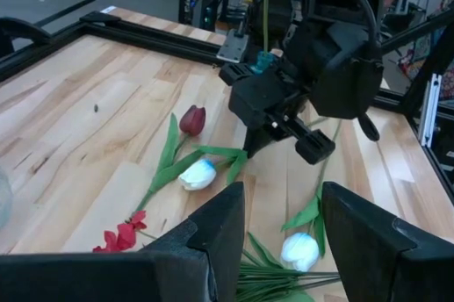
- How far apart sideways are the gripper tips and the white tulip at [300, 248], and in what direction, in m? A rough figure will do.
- Right 0.03 m
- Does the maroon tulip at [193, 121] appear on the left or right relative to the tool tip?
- Left
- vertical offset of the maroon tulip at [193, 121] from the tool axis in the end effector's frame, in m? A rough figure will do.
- Down 0.05 m
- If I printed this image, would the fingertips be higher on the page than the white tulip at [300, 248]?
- Yes
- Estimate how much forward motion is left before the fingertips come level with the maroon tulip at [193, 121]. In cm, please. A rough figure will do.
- About 30 cm
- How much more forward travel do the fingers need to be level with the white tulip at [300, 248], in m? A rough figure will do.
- About 0.15 m
